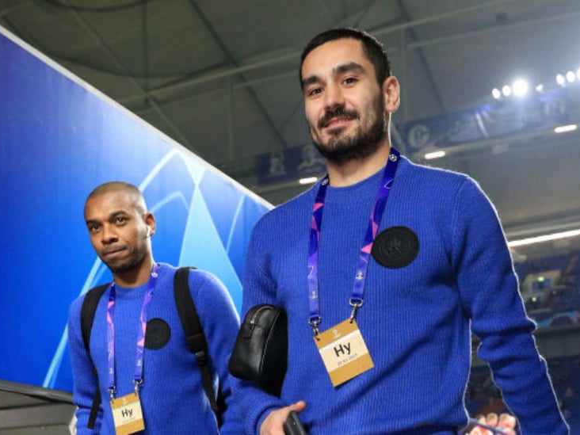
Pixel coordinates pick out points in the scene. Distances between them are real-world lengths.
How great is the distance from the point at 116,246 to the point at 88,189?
877mm

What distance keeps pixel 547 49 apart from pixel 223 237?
9890 millimetres

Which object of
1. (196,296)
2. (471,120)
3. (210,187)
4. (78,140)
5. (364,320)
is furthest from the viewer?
(471,120)

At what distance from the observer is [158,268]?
9.39ft

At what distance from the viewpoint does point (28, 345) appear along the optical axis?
310cm

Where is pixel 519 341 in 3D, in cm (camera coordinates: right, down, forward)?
(39, 21, 149)

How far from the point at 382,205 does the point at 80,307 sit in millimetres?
1540

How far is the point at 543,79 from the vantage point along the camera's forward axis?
1330 cm

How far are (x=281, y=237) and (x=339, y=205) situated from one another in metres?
0.14

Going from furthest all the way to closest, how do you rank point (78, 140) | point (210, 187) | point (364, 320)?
point (210, 187), point (78, 140), point (364, 320)

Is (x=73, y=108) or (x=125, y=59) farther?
(x=125, y=59)

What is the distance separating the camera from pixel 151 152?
4063 mm

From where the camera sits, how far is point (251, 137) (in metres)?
14.8

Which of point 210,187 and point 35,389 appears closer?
point 35,389

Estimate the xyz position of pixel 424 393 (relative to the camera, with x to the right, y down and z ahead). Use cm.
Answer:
(22, 29, 144)

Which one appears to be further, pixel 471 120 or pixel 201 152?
pixel 201 152

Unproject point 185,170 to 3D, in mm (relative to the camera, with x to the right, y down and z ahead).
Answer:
(-515, -231, 4377)

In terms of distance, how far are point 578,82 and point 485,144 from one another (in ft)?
5.00

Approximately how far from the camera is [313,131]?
1653mm

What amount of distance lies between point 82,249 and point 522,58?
36.8 feet

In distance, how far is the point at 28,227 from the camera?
3.20m

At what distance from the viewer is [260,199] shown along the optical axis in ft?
18.0

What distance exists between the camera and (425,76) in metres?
14.0
